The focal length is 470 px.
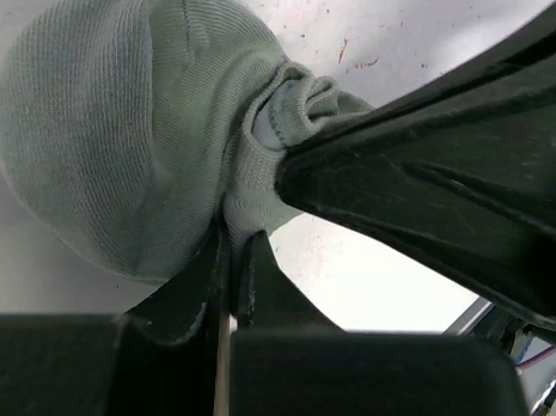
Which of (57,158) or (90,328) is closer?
(90,328)

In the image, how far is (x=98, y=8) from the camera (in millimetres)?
85

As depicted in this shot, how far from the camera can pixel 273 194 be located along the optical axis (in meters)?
0.13

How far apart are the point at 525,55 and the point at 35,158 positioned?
115 mm

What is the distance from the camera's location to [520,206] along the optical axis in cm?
11.4

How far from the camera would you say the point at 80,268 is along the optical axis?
12.8 centimetres

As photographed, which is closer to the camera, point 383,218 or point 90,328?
point 90,328

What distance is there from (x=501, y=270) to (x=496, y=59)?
2.13 inches

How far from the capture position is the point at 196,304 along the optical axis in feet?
0.28

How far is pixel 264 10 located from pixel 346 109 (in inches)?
1.54

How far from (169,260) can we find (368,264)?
0.13 meters

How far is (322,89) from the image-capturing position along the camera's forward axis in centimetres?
13.6

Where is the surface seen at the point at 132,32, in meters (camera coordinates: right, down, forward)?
(-0.028, -0.033, 0.086)

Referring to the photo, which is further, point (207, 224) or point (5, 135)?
point (207, 224)

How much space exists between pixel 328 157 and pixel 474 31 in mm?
150

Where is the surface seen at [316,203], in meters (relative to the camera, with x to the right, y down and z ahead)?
(0.010, -0.001, 0.128)

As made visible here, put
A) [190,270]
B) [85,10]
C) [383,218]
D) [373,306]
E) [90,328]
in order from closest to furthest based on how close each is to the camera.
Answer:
[90,328] → [85,10] → [190,270] → [383,218] → [373,306]

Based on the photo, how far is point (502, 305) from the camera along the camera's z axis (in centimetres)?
12.2

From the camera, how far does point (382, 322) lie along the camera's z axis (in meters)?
0.27

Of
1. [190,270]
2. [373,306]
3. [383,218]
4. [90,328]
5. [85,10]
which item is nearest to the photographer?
[90,328]

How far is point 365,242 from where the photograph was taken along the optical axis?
22.5 cm

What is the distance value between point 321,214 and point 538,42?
0.07m

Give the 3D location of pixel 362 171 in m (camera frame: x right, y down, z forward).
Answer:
(0.021, -0.009, 0.119)
